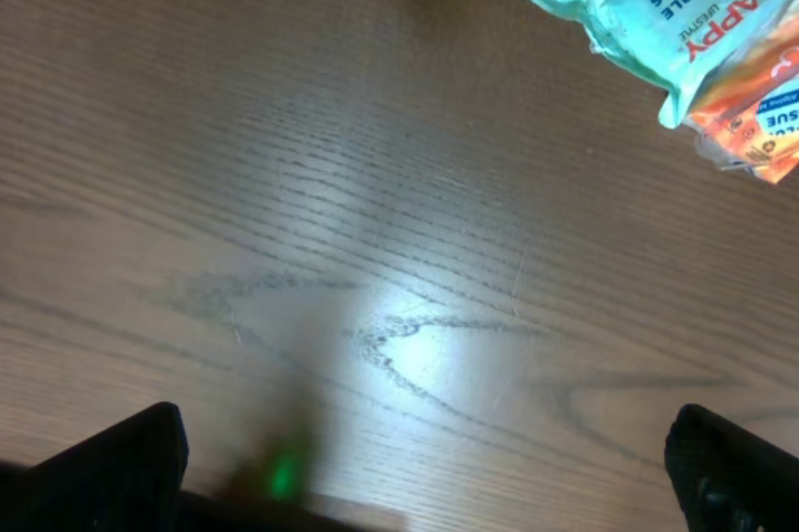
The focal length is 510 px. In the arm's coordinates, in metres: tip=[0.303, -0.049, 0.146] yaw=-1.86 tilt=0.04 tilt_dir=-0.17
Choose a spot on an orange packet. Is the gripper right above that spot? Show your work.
Orange packet: at (785, 89)
Going straight down, the gripper lands at: (426, 188)
Error right in the picture ≈ 0.133 m
Error up in the picture ≈ 0.051 m
Picture right, in the arm's axes = (cos(yaw), sin(yaw)) = (cos(-1.86), sin(-1.86)) = (-0.285, -0.958)
Picture up, in the arm's axes = (-sin(yaw), cos(yaw)) = (0.958, -0.285)
Move = error right × picture right + error up × picture up = 0.133 × (-0.285, -0.958) + 0.051 × (0.958, -0.285) = (0.011, -0.142) m
Target = tip + move = (0.303, -0.049) + (0.011, -0.142) = (0.314, -0.191) m
Length of the move = √(0.011² + (-0.142)²) = 0.142 m
Lined up (within 0.02 m)? 0.142 ≥ 0.02, so no
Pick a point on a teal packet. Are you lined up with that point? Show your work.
Teal packet: at (630, 19)
Going straight down, the gripper lands at: (426, 188)
Error right in the picture ≈ 0.071 m
Error up in the picture ≈ 0.074 m
Picture right, in the arm's axes = (cos(yaw), sin(yaw)) = (cos(-1.86), sin(-1.86)) = (-0.285, -0.958)
Picture up, in the arm's axes = (-sin(yaw), cos(yaw)) = (0.958, -0.285)
Move = error right × picture right + error up × picture up = 0.071 × (-0.285, -0.958) + 0.074 × (0.958, -0.285) = (0.051, -0.089) m
Target = tip + move = (0.303, -0.049) + (0.051, -0.089) = (0.354, -0.138) m
Length of the move = √(0.051² + (-0.089)²) = 0.103 m
Lined up (within 0.02 m)? 0.103 ≥ 0.02, so no
